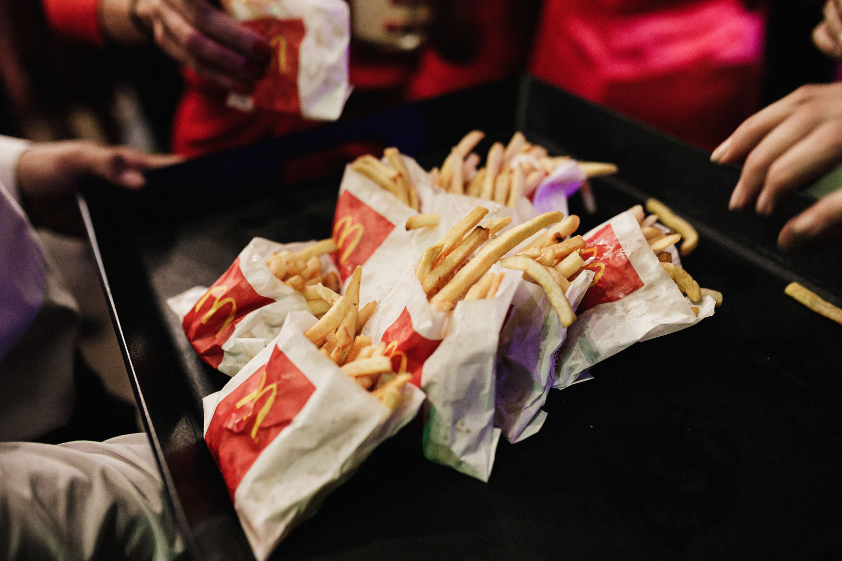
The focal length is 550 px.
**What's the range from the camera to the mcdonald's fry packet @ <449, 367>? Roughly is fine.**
That's 0.27 meters.

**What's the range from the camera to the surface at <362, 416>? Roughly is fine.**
That's 0.25 meters.

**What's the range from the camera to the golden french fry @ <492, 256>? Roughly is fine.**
That's 0.29 meters.

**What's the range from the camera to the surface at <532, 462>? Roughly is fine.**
That's 0.29 meters.

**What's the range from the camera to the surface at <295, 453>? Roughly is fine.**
That's 0.26 meters.

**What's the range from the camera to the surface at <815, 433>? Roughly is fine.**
That's 0.29 meters.

